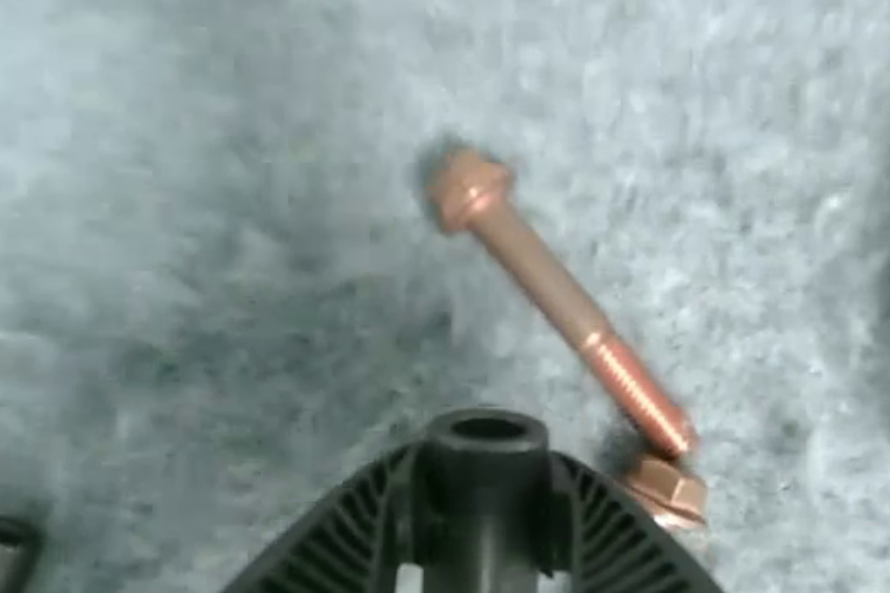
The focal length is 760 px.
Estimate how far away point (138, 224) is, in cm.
16.8
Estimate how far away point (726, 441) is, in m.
0.157
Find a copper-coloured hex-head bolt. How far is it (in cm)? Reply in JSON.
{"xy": [468, 188], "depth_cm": 15.1}
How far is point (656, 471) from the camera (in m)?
0.145
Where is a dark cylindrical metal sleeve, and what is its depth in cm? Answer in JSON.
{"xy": [483, 465], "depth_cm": 11.4}
